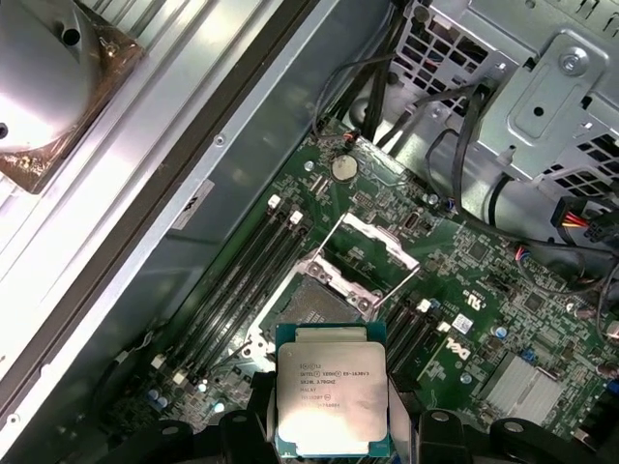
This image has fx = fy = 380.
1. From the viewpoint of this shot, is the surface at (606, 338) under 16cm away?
No
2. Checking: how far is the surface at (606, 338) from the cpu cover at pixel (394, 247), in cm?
Around 18.1cm, point to point.
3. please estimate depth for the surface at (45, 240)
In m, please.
That's 0.326m.
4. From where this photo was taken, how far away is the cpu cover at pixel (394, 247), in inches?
Somewhere near 11.6in.
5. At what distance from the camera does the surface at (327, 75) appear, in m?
Around 0.257m.
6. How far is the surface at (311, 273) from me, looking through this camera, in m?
Approximately 0.295m.
